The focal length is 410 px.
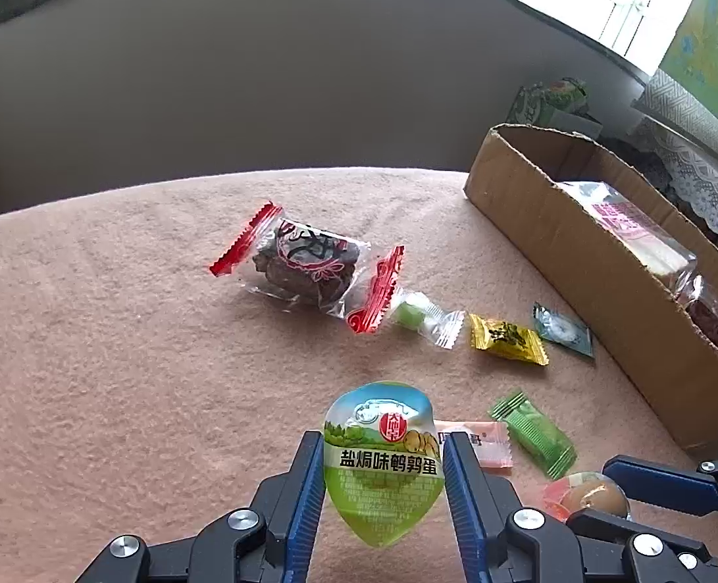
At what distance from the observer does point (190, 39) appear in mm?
499

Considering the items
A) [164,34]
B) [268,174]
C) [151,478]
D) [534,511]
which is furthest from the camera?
[164,34]

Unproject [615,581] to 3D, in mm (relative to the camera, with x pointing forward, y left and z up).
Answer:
(52, -50, -56)

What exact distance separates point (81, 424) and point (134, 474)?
3.4cm

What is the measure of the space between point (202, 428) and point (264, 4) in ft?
2.044

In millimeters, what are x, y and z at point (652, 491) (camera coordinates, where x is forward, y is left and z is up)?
(119, -121, -79)

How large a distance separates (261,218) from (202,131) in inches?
20.87

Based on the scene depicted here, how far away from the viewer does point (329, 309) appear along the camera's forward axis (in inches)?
7.19

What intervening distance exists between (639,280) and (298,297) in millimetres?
182

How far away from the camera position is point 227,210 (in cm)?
23.8

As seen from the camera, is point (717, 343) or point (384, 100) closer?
point (717, 343)

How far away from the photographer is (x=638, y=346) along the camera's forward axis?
195mm

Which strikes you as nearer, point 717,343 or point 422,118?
point 717,343

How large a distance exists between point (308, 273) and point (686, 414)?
0.224 metres

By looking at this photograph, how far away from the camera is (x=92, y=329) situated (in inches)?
6.36

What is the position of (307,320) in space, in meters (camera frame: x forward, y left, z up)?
(0.191, 0.025, -0.014)

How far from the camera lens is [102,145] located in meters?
0.554

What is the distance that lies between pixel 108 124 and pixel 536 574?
0.736 m

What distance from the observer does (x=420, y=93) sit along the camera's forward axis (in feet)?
2.376

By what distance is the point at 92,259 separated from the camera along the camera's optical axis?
190 mm

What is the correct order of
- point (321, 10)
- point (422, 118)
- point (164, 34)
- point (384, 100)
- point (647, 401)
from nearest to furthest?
point (647, 401) < point (164, 34) < point (321, 10) < point (384, 100) < point (422, 118)

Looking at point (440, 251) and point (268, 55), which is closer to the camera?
point (440, 251)

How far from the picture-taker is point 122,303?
0.576ft
